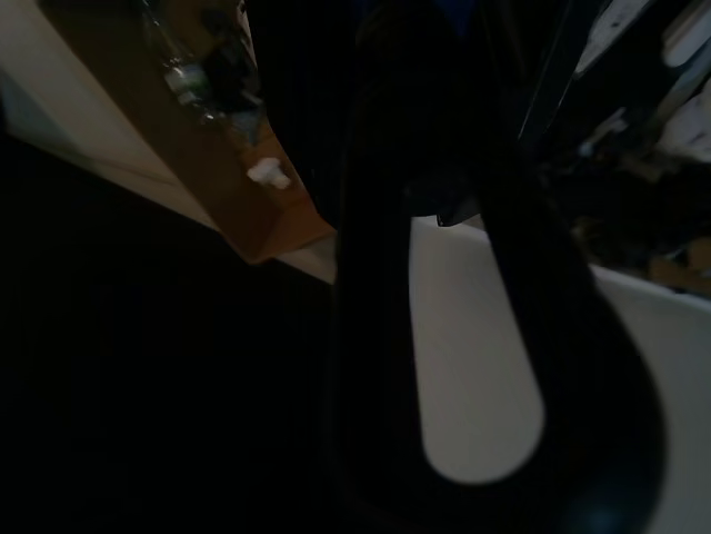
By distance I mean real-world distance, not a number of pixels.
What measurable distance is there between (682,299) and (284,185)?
0.60 m

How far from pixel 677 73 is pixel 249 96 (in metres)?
0.52

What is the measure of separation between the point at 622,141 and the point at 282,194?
46.9cm

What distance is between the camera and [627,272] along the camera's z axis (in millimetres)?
638

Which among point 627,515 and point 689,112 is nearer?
point 627,515

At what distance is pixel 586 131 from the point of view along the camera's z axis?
57.8 cm

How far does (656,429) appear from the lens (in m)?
0.04

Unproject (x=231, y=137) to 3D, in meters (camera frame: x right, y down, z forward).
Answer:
(-0.170, -0.191, 0.607)

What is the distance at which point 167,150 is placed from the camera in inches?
20.19

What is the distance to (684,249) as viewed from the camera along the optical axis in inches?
23.88

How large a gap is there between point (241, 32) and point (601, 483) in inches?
22.80

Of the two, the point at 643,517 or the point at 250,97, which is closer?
the point at 643,517

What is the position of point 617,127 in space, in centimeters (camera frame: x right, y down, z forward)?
(33.6, -19.3, 56.6)

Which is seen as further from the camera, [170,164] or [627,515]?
[170,164]

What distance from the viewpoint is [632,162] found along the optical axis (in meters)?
0.57

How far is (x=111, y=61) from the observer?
0.47 m

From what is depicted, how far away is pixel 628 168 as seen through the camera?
1.900ft

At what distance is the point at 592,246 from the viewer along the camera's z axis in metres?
0.64

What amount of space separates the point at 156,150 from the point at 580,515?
0.55 metres

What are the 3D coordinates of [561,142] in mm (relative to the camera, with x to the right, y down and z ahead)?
(270, -177, 581)

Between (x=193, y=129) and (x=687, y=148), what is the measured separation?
617mm
